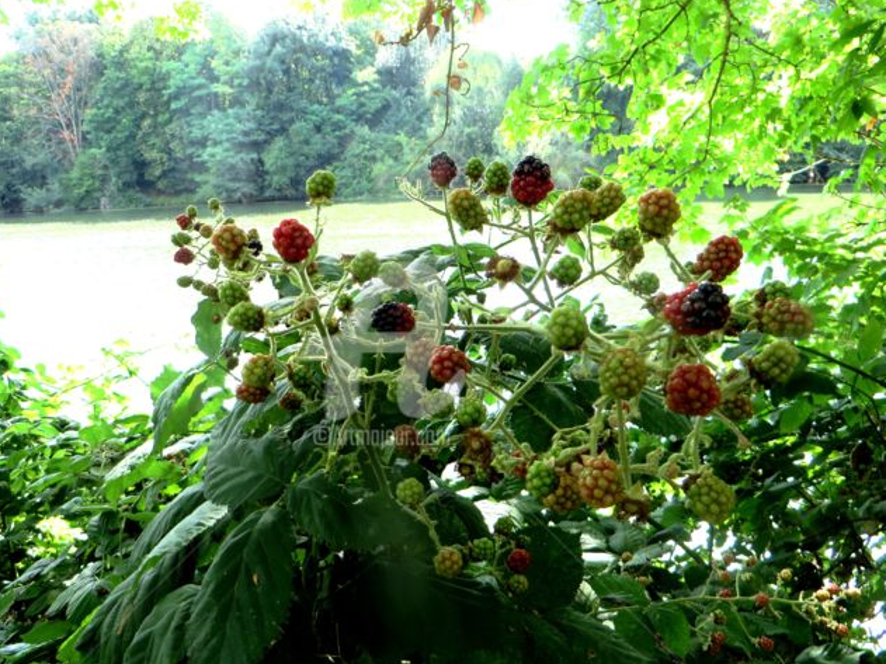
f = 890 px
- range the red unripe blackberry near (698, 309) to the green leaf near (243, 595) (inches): 7.6
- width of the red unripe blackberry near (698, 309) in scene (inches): 0.6
